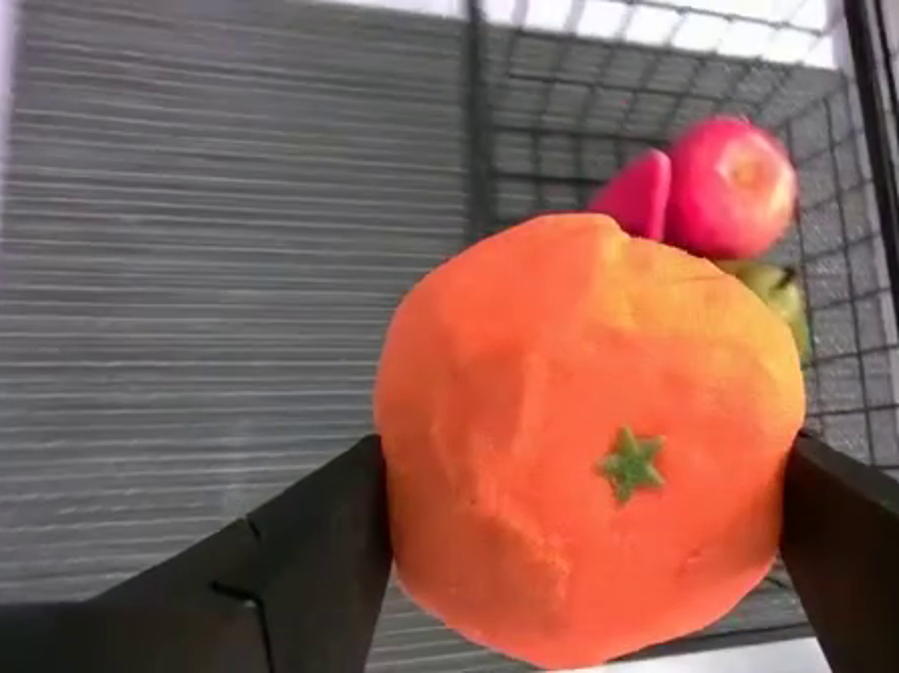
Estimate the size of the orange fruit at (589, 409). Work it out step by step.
Actual span ≈ 6.6 cm
Endpoints: (562, 214), (624, 653)
Apparent span = √((624 - 562)² + (653 - 214)²) = 443 px
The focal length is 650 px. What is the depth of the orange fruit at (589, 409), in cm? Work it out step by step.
Depth = focal length × actual span / apparent span = 650 × 6.6 / 443 = 9.7 cm
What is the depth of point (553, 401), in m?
0.088
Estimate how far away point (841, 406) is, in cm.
40.3
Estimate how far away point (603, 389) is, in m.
0.090
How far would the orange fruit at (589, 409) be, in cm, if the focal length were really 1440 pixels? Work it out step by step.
Depth = focal length × actual span / apparent span = 1440 × 6.6 / 443 = 21.5 cm
